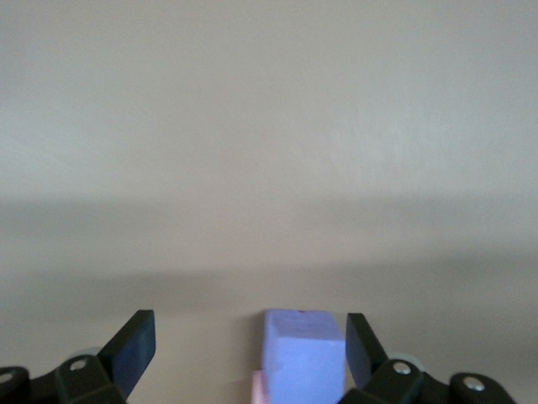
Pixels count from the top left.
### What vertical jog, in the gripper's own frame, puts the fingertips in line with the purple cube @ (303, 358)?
Down 0.062 m.

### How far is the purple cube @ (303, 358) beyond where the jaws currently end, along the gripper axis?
Roughly 0.080 m.

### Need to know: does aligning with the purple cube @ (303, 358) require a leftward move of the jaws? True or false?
False.

